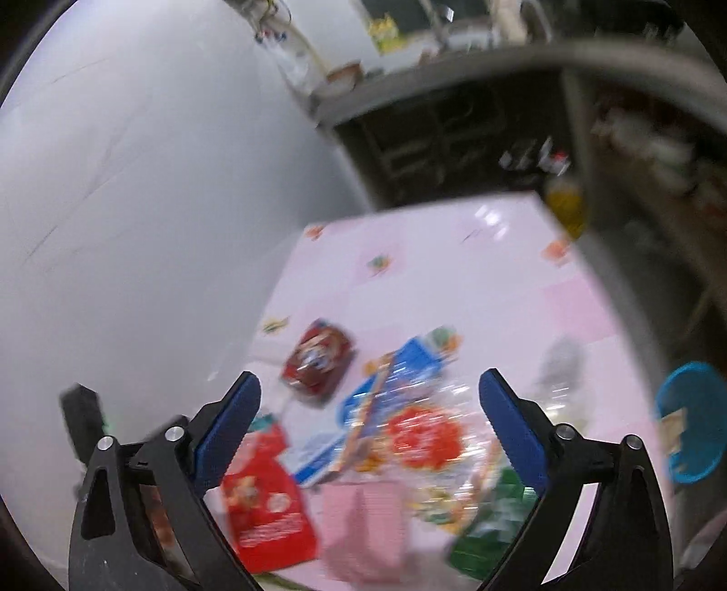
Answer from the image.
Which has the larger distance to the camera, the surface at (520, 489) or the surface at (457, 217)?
The more distant is the surface at (457, 217).
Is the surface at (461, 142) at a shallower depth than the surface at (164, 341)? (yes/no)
No
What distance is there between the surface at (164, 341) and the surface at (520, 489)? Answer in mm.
It comes to 503 millimeters.
